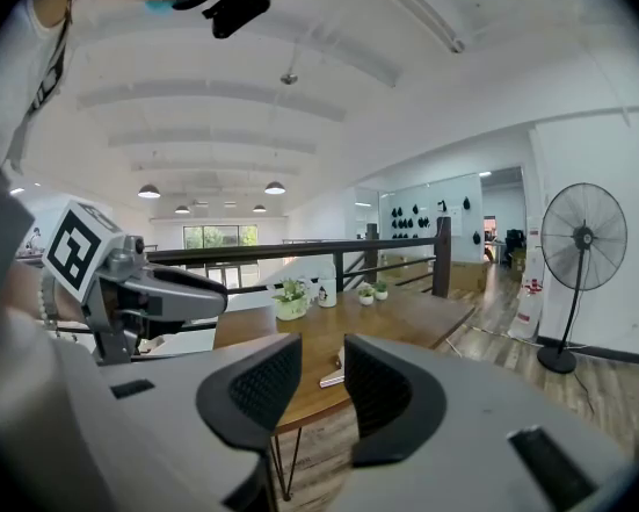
point (443, 180) depth	3.32 meters
depth at point (457, 221)	3.21 meters
point (270, 188) camera depth	4.16 meters
distance from camera to point (335, 312)	0.75 meters
